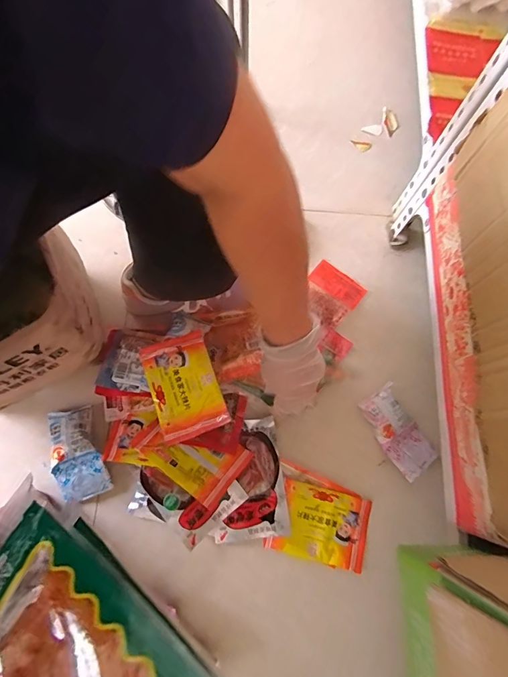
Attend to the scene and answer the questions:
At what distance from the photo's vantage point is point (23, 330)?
42.1cm

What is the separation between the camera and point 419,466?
23.69 inches

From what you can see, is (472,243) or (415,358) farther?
(415,358)

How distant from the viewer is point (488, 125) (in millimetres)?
418

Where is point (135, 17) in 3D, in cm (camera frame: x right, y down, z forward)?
(-4.9, -13.2, 16.0)

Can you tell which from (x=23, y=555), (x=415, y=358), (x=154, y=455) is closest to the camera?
(x=23, y=555)

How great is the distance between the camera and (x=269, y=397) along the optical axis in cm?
51.0

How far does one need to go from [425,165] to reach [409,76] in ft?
1.113

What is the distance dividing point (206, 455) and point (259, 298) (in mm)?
316

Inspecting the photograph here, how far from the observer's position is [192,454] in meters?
0.583

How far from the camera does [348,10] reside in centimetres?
90.1

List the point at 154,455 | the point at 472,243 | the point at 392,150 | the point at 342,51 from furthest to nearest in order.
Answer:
the point at 342,51 > the point at 392,150 > the point at 154,455 > the point at 472,243

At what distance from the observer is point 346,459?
0.626 meters

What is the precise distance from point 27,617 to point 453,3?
997 mm

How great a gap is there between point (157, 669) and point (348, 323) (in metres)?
0.607

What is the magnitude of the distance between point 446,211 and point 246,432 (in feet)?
1.416

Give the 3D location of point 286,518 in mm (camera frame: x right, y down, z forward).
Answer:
(49, 271, 584)

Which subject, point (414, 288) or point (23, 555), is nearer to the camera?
point (23, 555)

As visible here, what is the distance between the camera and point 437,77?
65.6 centimetres

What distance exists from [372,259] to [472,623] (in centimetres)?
58.9

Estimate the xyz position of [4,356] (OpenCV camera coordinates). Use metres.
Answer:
(-0.278, 0.020, 0.432)

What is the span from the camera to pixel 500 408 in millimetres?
366

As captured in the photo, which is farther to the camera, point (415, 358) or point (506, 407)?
point (415, 358)
